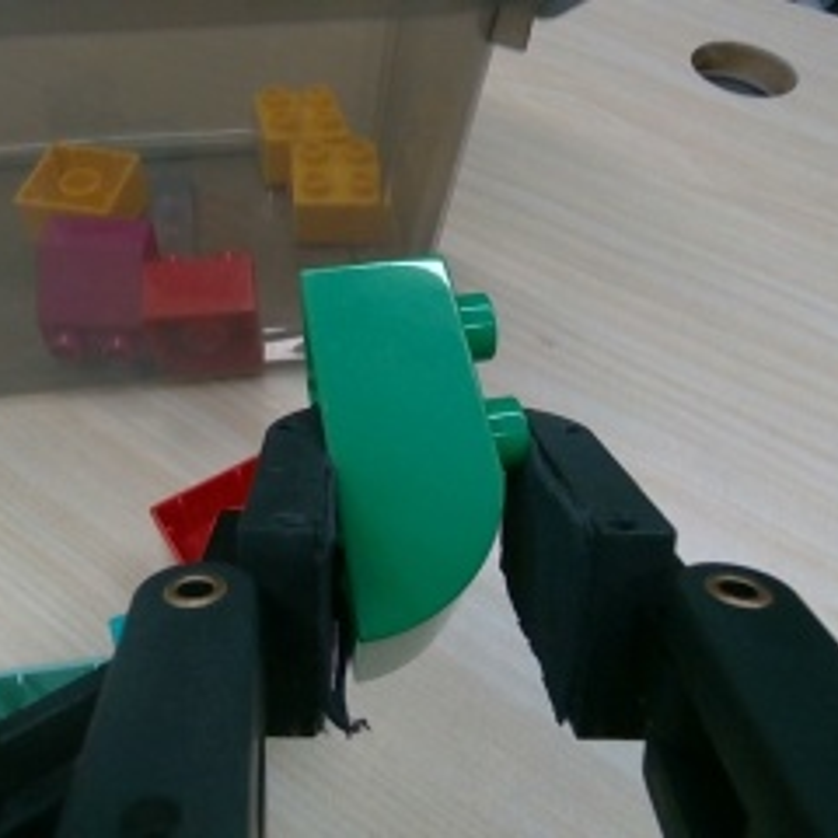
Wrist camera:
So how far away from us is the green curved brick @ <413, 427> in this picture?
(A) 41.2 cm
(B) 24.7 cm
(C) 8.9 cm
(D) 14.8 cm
(C)
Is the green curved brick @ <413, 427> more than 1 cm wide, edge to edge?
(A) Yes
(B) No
(A)
